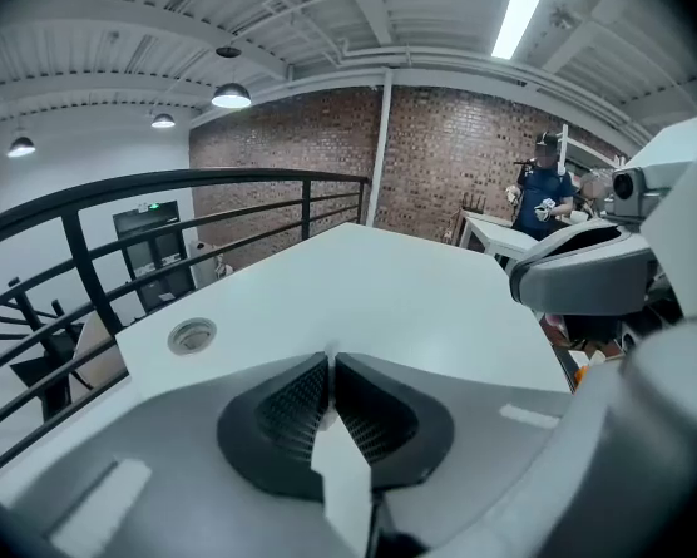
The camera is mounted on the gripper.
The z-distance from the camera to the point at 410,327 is 0.3 m.
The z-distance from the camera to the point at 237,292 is 0.3 m.
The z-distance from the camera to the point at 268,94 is 2.5 m.
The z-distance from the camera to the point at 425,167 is 2.4 m.
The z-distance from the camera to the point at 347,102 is 2.3 m.
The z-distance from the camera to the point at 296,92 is 2.4 m.
